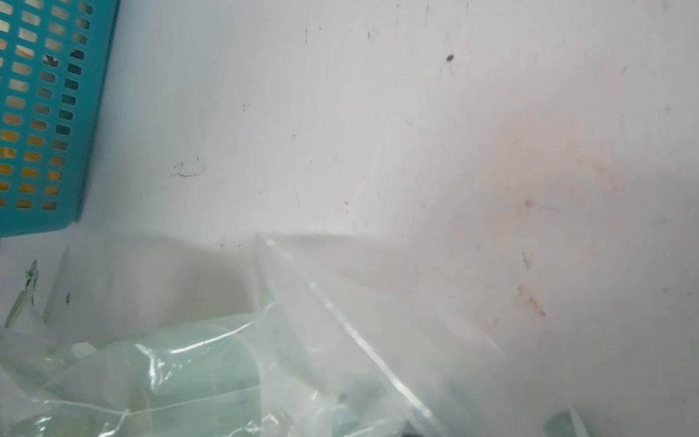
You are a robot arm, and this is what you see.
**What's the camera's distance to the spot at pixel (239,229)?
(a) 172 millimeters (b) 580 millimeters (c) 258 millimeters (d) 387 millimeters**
a

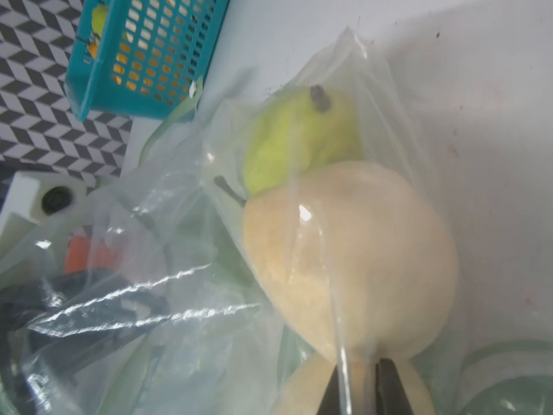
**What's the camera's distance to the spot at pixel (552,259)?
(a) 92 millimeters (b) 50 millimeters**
a

